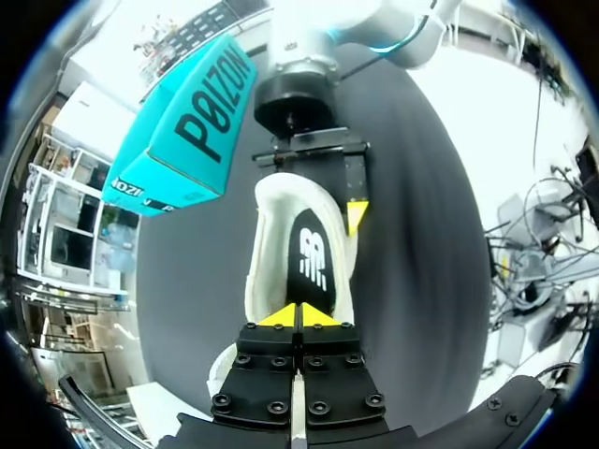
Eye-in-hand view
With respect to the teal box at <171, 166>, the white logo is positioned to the right in the frame.
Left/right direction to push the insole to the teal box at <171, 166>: left.
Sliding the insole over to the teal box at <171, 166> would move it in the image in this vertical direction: up.
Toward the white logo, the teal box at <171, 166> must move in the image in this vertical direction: down.
